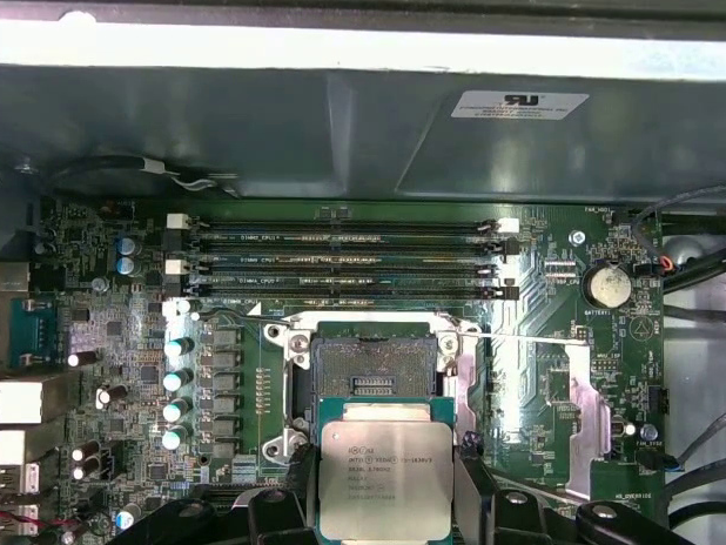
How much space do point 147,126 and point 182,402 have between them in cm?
13.0

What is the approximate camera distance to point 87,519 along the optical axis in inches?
8.17

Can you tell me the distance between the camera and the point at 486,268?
0.22m

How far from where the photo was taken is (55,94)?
115 mm

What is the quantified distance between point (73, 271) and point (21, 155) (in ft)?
0.24

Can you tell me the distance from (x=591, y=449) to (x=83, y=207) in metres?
0.24

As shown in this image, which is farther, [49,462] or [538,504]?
[49,462]

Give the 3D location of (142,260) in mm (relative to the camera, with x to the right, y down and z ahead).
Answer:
(-105, -6, 219)

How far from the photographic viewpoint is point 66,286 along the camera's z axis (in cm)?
21.7

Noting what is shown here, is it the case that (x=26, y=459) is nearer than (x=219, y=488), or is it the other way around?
(x=26, y=459)

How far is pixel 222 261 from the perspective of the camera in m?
0.22

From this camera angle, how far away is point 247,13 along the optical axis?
2.89 inches

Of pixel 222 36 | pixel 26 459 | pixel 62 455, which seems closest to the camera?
pixel 222 36

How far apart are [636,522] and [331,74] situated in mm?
113

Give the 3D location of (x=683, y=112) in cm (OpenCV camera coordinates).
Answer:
(8.0, -4.0, 11.6)

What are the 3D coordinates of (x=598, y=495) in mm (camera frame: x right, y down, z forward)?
(114, 108, 223)

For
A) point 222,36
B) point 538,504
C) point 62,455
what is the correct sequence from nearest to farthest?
point 222,36, point 538,504, point 62,455

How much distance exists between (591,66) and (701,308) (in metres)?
0.23

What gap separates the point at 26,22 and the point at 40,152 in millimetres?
102

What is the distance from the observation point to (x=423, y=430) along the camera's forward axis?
150 mm

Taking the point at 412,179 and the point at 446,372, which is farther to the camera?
the point at 446,372

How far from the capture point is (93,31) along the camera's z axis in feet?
0.24

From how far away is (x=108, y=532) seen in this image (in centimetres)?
21.1
